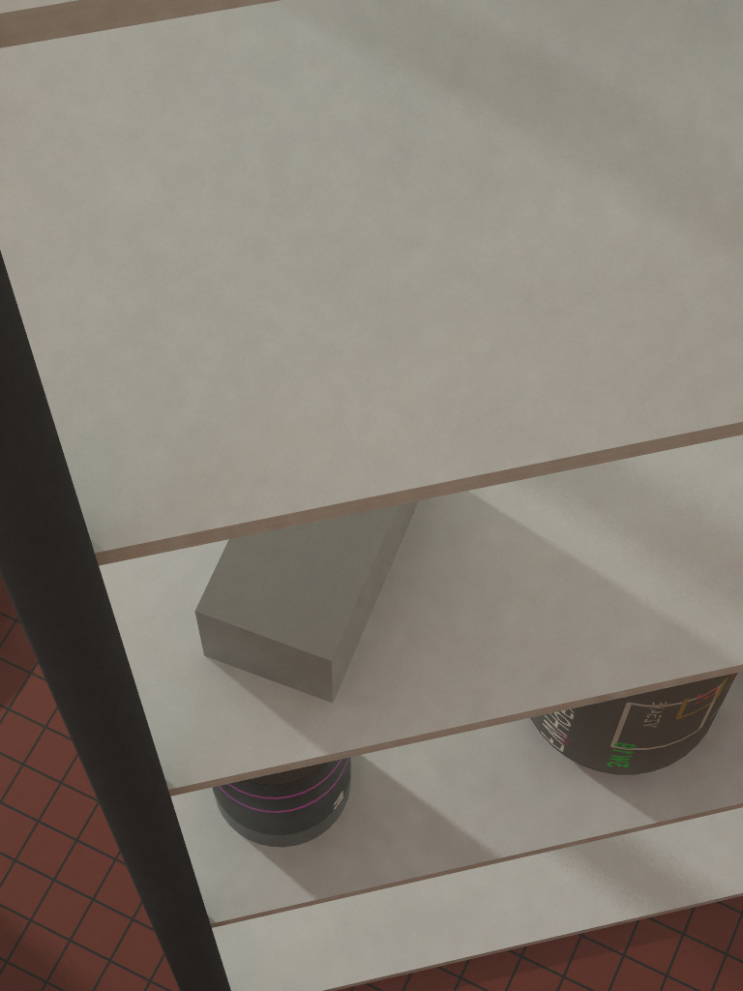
(1) Pixel (104, 642) is how far from the camera?
Solution: 371 millimetres
(2) Estimate the camera's range to pixel (412, 894).
Solution: 770 millimetres
(3) Tell me if pixel (666, 200) is farther away than pixel (124, 629). Yes or no?
Solution: No
(4) Quick one: depth of pixel (106, 325)?
Solution: 373 millimetres
(5) How much distance separates the camera from pixel (465, 858)?
Solution: 625 millimetres
(6) camera to pixel (605, 20) distance pls
Solution: 413 millimetres
